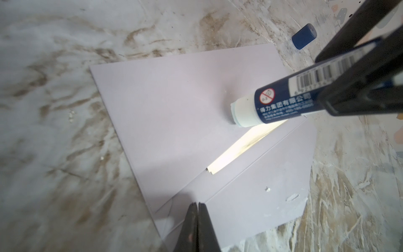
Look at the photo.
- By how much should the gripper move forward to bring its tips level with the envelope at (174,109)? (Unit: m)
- approx. 0.045 m
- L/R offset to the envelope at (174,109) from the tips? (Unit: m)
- left: 0.017 m
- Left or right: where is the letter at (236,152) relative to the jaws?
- right
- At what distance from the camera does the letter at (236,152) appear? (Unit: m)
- approx. 0.127 m
